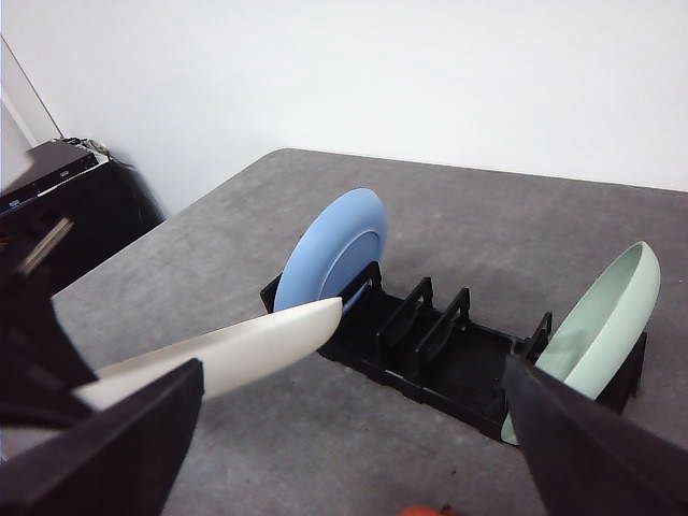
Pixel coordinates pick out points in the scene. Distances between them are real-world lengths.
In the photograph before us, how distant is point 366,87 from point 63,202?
3.742 feet

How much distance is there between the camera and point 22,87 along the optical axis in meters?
1.846

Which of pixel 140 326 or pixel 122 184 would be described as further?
pixel 122 184

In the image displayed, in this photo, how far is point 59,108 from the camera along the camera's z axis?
1774 mm

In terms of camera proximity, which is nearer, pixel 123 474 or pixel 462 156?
pixel 123 474

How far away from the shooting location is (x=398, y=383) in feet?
1.725

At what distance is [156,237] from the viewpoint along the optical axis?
3.126 ft

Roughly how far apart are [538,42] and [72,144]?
161.6 cm

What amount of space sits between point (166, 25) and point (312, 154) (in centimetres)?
46.2

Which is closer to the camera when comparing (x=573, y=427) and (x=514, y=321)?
(x=573, y=427)

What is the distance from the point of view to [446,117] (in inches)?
33.63

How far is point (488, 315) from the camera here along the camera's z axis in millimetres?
593

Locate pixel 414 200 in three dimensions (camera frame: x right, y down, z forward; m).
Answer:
(0.106, -0.097, 0.842)

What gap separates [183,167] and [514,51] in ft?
3.587

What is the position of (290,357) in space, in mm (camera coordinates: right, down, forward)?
(-43, 70, 334)

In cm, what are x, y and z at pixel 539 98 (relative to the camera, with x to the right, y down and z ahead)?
(28.1, -23.9, 73.9)

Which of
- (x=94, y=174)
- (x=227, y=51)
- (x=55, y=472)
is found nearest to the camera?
(x=55, y=472)

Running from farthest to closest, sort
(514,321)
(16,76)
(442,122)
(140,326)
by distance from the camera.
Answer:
(16,76) > (442,122) > (140,326) > (514,321)

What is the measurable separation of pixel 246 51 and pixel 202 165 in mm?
476

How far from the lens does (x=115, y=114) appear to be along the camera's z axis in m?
1.555

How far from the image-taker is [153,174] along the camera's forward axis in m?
1.656

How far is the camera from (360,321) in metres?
0.615

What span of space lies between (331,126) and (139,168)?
3.143ft
